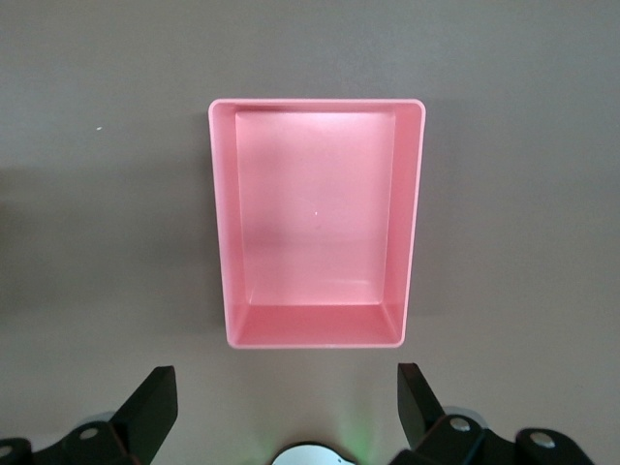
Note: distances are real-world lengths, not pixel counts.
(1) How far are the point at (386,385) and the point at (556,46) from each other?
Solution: Approximately 57.0 centimeters.
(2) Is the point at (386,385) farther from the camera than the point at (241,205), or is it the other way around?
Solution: The point at (386,385).
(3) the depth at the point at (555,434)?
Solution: Approximately 9.5 centimeters.
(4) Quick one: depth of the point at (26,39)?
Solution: Approximately 47.2 centimeters.
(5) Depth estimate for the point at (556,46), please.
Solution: Approximately 47.9 centimeters.
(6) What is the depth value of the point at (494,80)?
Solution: Approximately 49.3 centimeters.
